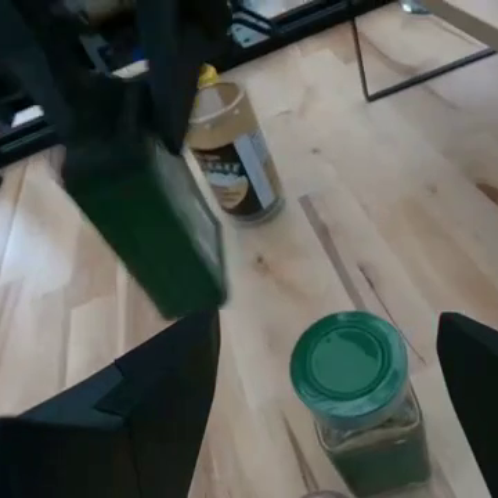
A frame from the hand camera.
Seen from the hand camera, aiming at the green-lidded jar at (357, 394) calls for a shift down.
For alignment with the green-lidded jar at (357, 394), the direction of travel is right.
The forward offset of the green-lidded jar at (357, 394) from the gripper's fingertips along the tool axis is four centimetres.
